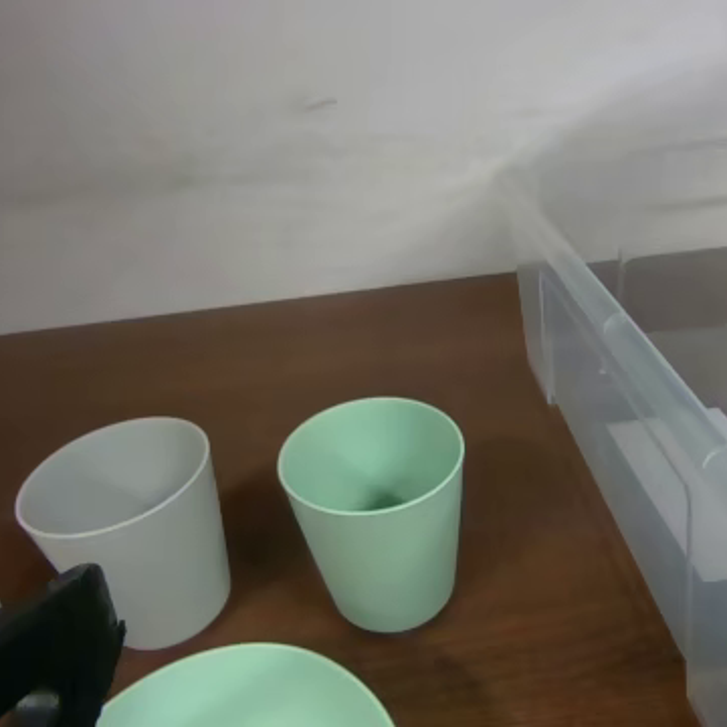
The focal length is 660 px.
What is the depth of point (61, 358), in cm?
56.4
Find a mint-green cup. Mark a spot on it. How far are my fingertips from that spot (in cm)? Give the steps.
Where the fingertips would meet: pixel (430, 597), depth ≈ 9.5 cm
Mint-green cup: pixel (374, 455), depth ≈ 31.5 cm
Ahead = object depth - fingertip depth = 31.5 - 9.5 = 22.0 cm
Right of the fingertips ≈ -2.9 cm
Down from the fingertips ≈ 0.9 cm
Total distance = √(ahead² + right² + down²) = √(22.0² + (-2.9)² + 0.9²) = 22.2 cm
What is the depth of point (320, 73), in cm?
53.9
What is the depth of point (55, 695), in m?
0.081
